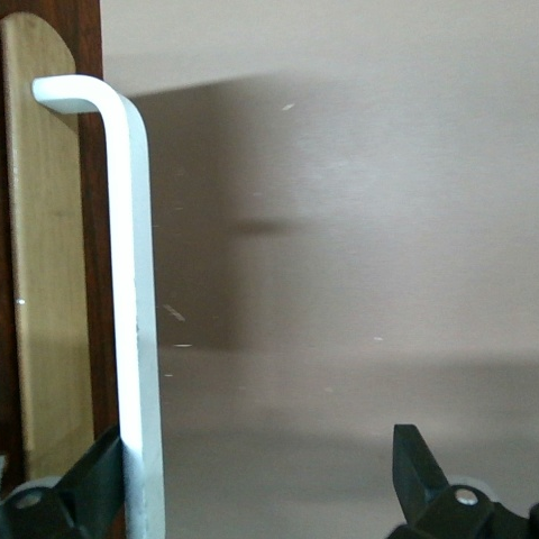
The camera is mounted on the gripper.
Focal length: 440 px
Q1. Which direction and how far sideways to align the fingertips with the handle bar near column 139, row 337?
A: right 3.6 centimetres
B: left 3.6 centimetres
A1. B

